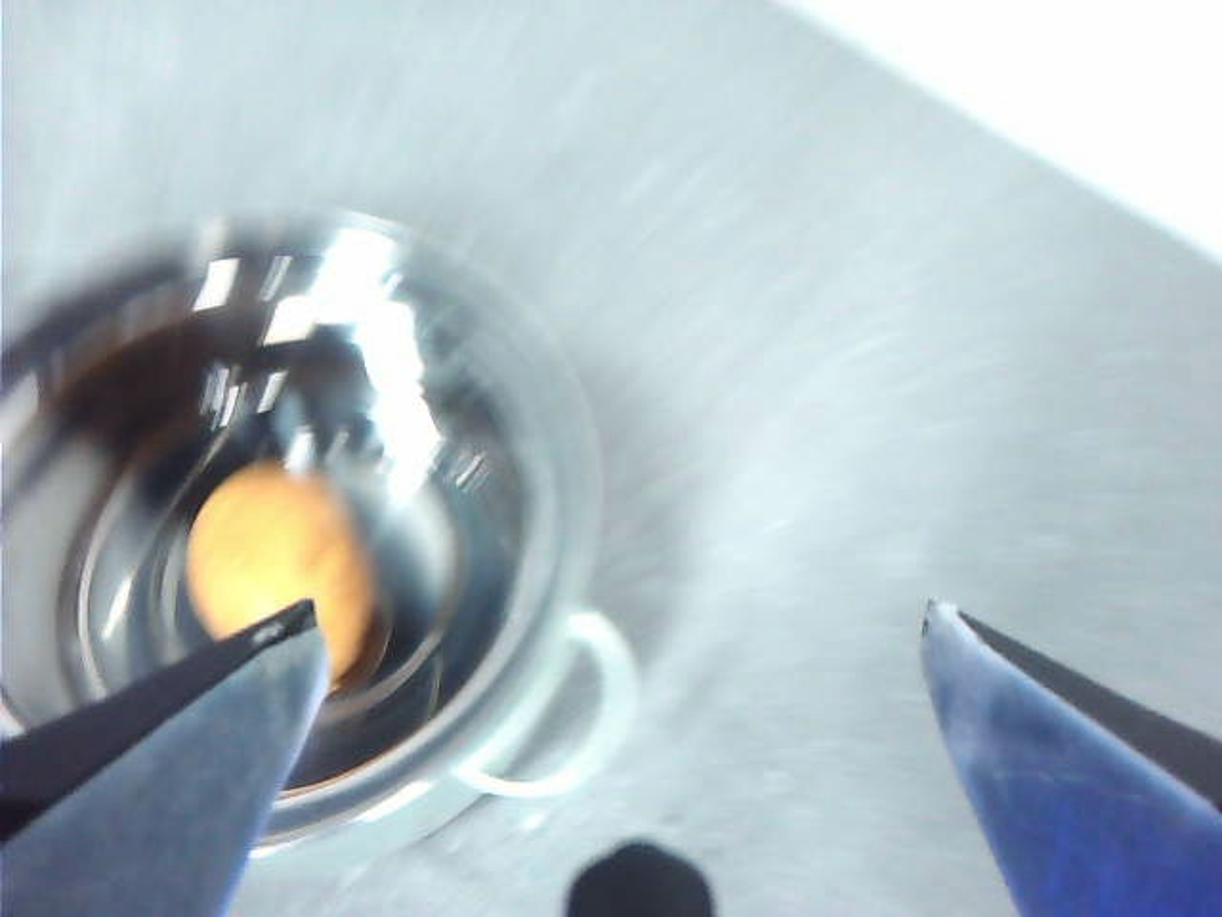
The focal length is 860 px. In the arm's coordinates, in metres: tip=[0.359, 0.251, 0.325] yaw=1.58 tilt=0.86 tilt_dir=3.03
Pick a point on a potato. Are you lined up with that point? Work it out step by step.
Potato: pixel (281, 558)
Where the gripper would land, going straight down: (520, 813)
Gap right in the picture: about -0.101 m
Gap up in the picture: about 0.078 m
Picture right, in the arm's axes = (cos(yaw), sin(yaw)) = (cos(1.58), sin(1.58)) = (-0.009, 1.000)
Picture up, in the arm's axes = (-sin(yaw), cos(yaw)) = (-1.000, -0.009)
Move = gap right * picture right + gap up * picture up = -0.101 * (-0.009, 1.000) + 0.078 * (-1.000, -0.009) = (-0.077, -0.102) m
Goal = tip + move = (0.359, 0.251) + (-0.077, -0.102) = (0.282, 0.149) m
Length of the move = sqrt((-0.077)^2 + (-0.102)^2) = 0.128 m
Lined up (within 0.02 m)? 0.128 >= 0.02, so no
